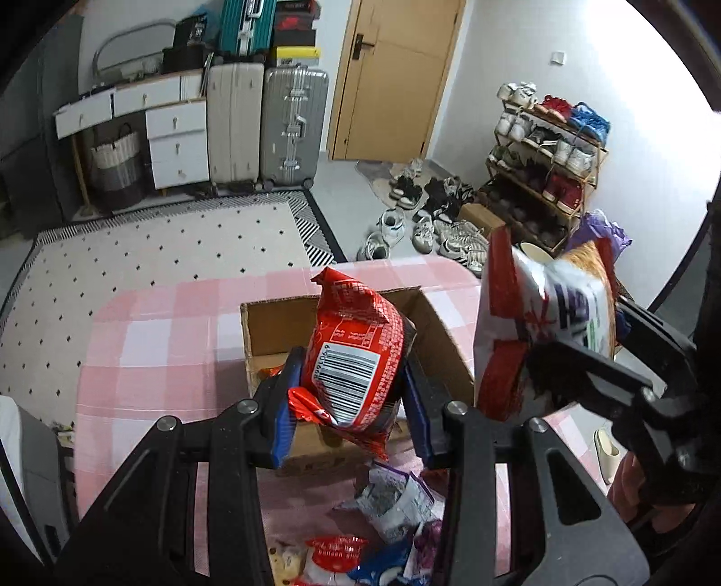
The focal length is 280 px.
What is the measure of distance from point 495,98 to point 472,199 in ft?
3.312

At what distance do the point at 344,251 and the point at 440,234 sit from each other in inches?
26.46

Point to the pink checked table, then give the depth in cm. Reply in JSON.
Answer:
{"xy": [180, 338], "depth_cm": 38.8}

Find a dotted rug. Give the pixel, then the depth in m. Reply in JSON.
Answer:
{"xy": [158, 244], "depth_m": 1.396}

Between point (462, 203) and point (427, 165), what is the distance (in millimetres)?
925

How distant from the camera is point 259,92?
145.6cm

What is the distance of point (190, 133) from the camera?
4.742 feet

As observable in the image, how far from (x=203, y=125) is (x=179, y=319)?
5.499ft

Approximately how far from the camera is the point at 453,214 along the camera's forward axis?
75.73 inches

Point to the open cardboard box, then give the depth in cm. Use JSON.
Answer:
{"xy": [271, 329], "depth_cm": 35.9}

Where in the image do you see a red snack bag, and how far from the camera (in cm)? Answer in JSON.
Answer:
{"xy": [356, 356], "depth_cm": 10.7}

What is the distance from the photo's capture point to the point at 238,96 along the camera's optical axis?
141.5 cm

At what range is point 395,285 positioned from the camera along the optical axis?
0.613 meters

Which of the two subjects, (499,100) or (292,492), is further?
(499,100)

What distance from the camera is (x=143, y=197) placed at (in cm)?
161.6

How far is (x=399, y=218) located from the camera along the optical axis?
1685mm

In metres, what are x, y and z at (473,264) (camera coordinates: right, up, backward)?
(0.725, 0.107, -1.569)

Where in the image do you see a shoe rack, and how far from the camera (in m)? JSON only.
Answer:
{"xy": [545, 167], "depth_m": 1.500}

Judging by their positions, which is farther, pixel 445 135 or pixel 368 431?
pixel 445 135

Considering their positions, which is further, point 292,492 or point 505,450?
point 292,492

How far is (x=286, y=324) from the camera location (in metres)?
0.359

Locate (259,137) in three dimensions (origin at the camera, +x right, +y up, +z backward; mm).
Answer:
(-662, 1025, -1698)
